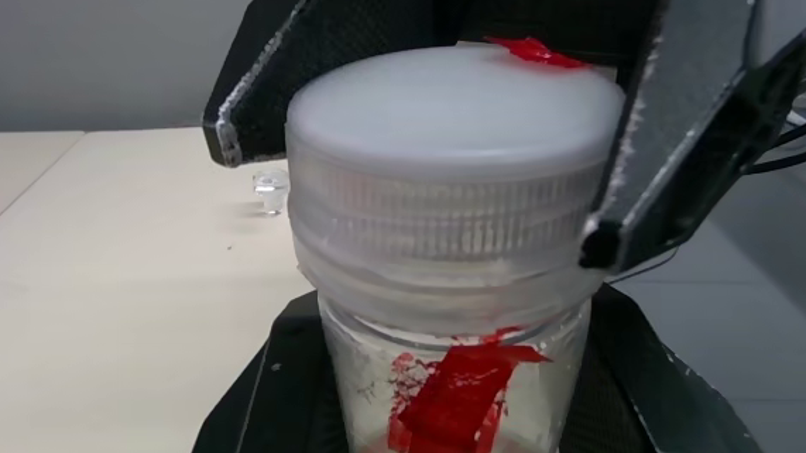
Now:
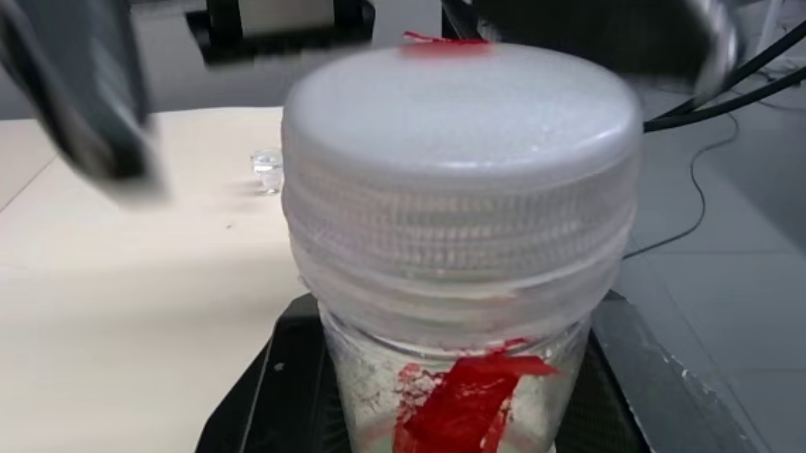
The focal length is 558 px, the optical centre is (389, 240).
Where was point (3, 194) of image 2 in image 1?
out of view
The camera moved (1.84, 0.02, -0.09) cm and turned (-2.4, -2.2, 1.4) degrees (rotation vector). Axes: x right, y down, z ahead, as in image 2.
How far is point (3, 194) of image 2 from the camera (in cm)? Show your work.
Match in image 1: out of view, so can't triangulate
Estimated depth ≈ 46.4 cm
